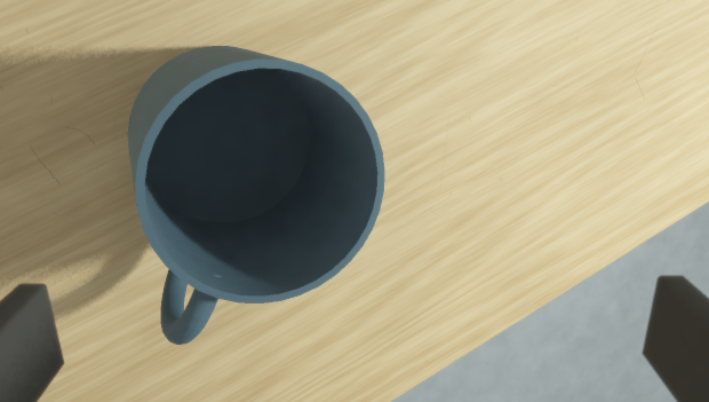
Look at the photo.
The mug located at (249, 180) is how far from the camera? (in inches) Answer: 12.3
closer to camera: the spot at pixel (579, 60) or the spot at pixel (707, 285)? Answer: spot at pixel (579, 60)
Is the spot at pixel (486, 0) in front of the spot at pixel (281, 246), as seen from the camera? Answer: No
i need the depth for the spot at pixel (156, 134)
(in inches) Answer: 8.0
Give the depth of the spot at pixel (379, 30) relative to the camera. (in inches) Answer: 12.6
what is distance of the spot at pixel (289, 99) to the camera
(in inches) Answer: 12.2
Judging from the image, how far is the mug located at (249, 180) from the spot at pixel (156, 134)? (in inches) Answer: 4.4
